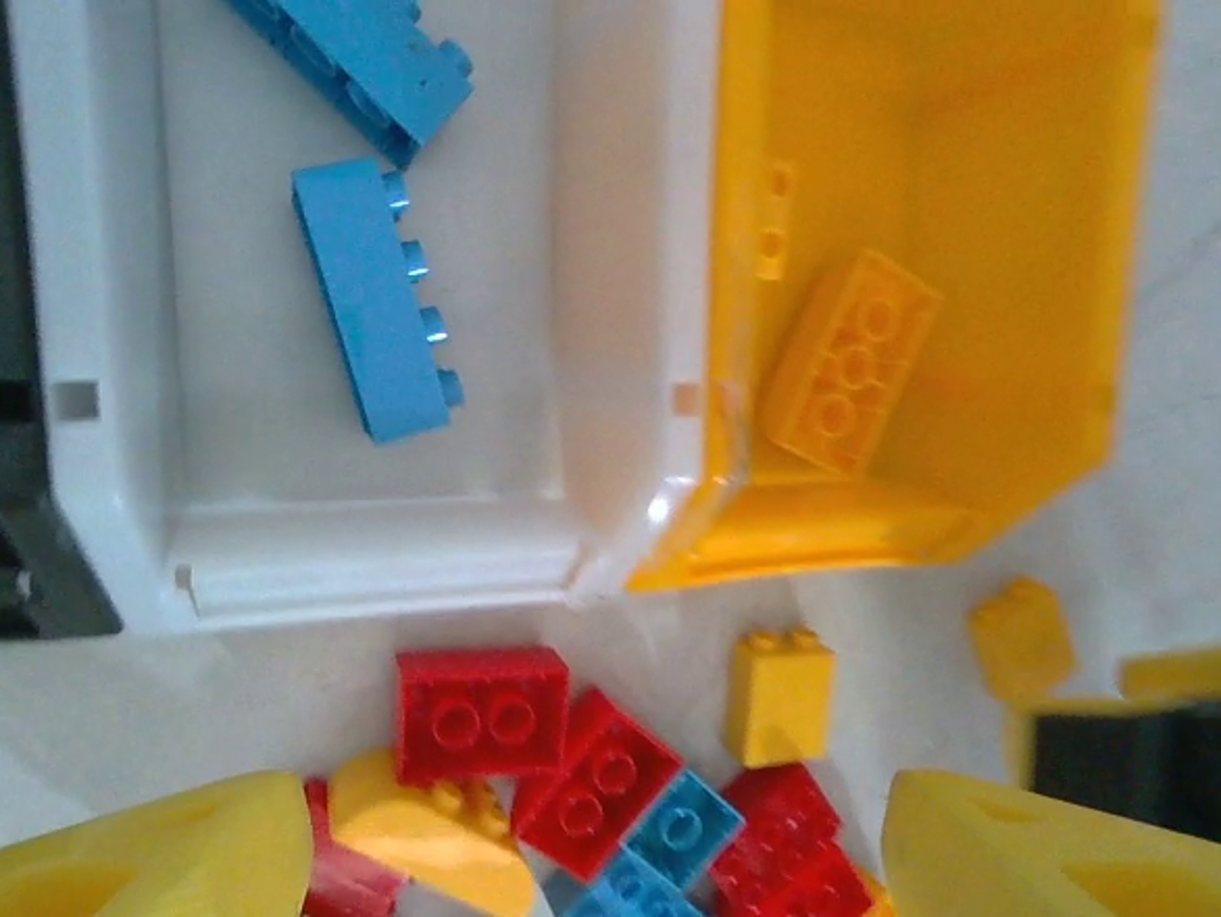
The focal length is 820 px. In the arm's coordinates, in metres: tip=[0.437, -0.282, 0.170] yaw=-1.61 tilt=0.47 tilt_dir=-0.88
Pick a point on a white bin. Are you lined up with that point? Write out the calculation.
White bin: pixel (92, 253)
Spot straight below the gripper: (426, 582)
Gap right in the image ≈ -0.059 m
Gap up in the image ≈ 0.070 m
Image right, in the arm's axes = (cos(yaw), sin(yaw)) = (cos(-1.61), sin(-1.61)) = (-0.039, -0.999)
Image up, in the arm's axes = (-sin(yaw), cos(yaw)) = (0.999, -0.039)
Move = gap right · image right + gap up · image up = -0.059 · (-0.039, -0.999) + 0.070 · (0.999, -0.039) = (0.072, 0.056) m
Target = tip + move = (0.437, -0.282) + (0.072, 0.056) = (0.509, -0.226) m
Length of the move = √(0.072² + 0.056²) = 0.091 m
Lined up (within 0.02 m)? 0.091 ≥ 0.02, so no
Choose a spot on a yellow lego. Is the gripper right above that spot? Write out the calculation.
Yellow lego: pixel (849, 359)
Spot straight below the gripper: (426, 582)
Gap right in the image ≈ 0.132 m
Gap up in the image ≈ 0.053 m
Image right, in the arm's axes = (cos(yaw), sin(yaw)) = (cos(-1.61), sin(-1.61)) = (-0.039, -0.999)
Image up, in the arm's axes = (-sin(yaw), cos(yaw)) = (0.999, -0.039)
Move = gap right · image right + gap up · image up = 0.132 · (-0.039, -0.999) + 0.053 · (0.999, -0.039) = (0.048, -0.134) m
Target = tip + move = (0.437, -0.282) + (0.048, -0.134) = (0.485, -0.416) m
Length of the move = √(0.048² + (-0.134)²) = 0.142 m
Lined up (within 0.02 m)? 0.142 ≥ 0.02, so no
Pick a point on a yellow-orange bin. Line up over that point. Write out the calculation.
Yellow-orange bin: pixel (1061, 271)
Spot straight below the gripper: (426, 582)
Gap right in the image ≈ 0.165 m
Gap up in the image ≈ 0.076 m
Image right, in the arm's axes = (cos(yaw), sin(yaw)) = (cos(-1.61), sin(-1.61)) = (-0.039, -0.999)
Image up, in the arm's axes = (-sin(yaw), cos(yaw)) = (0.999, -0.039)
Move = gap right · image right + gap up · image up = 0.165 · (-0.039, -0.999) + 0.076 · (0.999, -0.039) = (0.069, -0.168) m
Target = tip + move = (0.437, -0.282) + (0.069, -0.168) = (0.506, -0.450) m
Length of the move = √(0.069² + (-0.168)²) = 0.182 m
Lined up already (within 0.02 m)? 0.182 ≥ 0.02, so no
